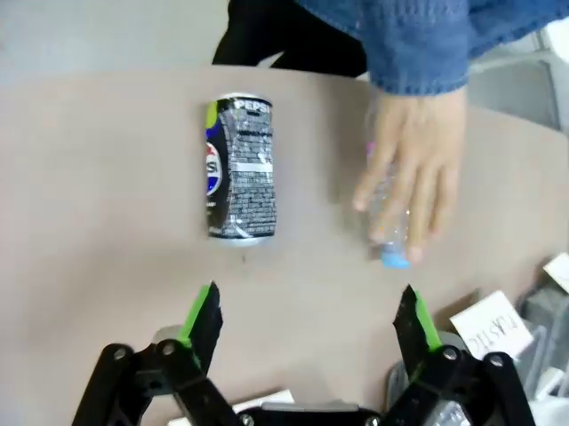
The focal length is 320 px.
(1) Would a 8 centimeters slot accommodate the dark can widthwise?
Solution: Yes.
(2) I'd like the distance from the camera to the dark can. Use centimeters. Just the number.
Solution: 23.4
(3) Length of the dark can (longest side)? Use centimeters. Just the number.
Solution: 11.1
